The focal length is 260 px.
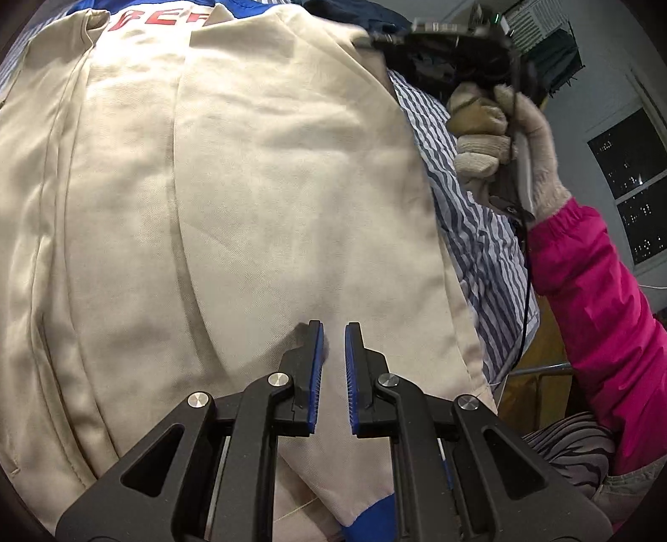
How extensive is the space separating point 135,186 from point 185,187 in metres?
0.033

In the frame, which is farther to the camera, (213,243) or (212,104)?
(212,104)

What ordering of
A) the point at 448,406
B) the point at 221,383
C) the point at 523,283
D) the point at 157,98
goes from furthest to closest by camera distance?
the point at 523,283, the point at 157,98, the point at 221,383, the point at 448,406

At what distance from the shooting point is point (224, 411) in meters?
0.065

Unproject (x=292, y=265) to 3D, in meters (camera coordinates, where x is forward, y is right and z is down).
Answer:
(0.133, -0.021, -0.003)

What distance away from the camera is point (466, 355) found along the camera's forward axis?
18.9 cm

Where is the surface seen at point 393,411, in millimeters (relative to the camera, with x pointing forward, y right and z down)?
(70, 18, 43)

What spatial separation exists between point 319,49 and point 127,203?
24.2 cm

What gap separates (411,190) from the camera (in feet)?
0.663

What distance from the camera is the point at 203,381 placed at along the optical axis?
0.104m

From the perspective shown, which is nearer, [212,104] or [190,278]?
[190,278]

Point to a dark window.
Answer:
[628, 187]

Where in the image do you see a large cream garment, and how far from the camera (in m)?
(248,187), 0.136 m

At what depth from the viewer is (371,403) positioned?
2.88 inches

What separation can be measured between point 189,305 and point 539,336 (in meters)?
1.624

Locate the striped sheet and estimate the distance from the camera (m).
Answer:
(472,216), 0.270 m

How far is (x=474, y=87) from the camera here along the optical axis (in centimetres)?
14.4

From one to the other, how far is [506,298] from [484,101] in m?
0.231

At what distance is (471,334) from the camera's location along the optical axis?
198mm

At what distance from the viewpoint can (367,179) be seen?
18.1cm
